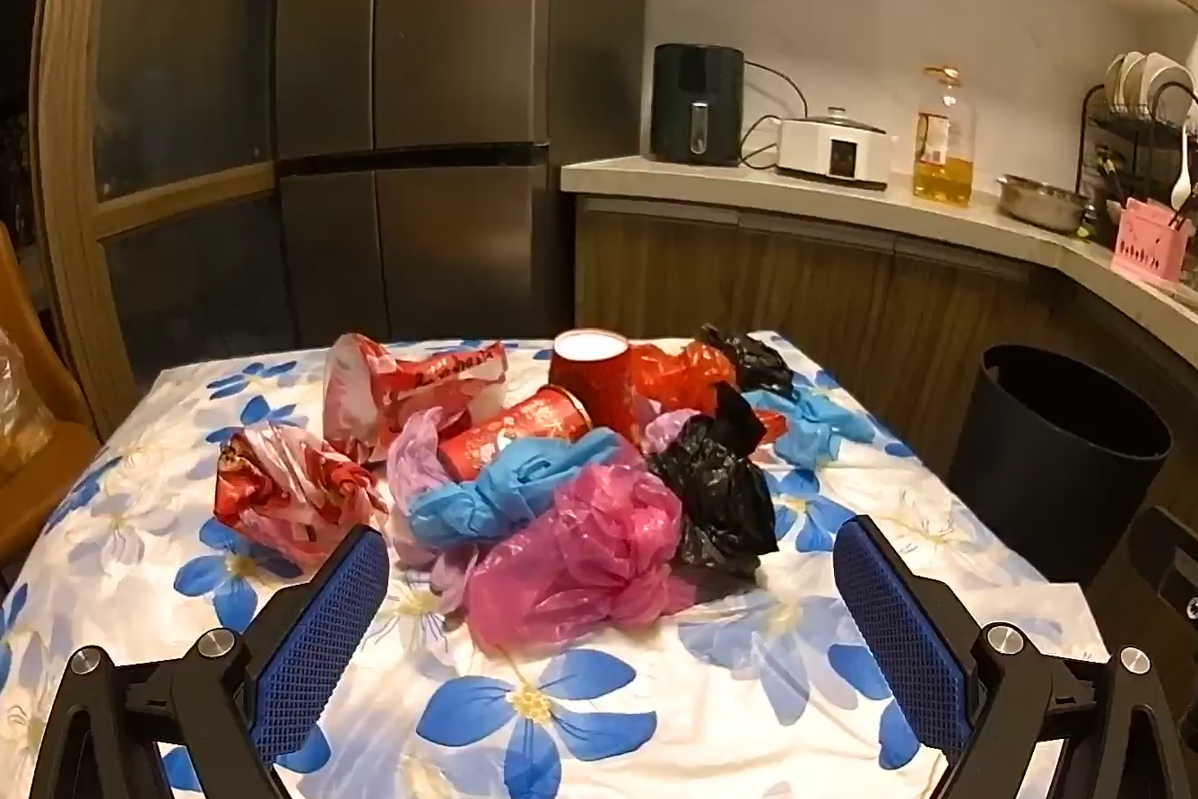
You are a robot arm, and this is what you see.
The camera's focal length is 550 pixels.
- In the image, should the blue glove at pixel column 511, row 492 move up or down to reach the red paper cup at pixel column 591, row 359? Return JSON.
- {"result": "up"}
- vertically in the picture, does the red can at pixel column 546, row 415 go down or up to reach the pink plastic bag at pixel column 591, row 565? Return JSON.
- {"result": "down"}
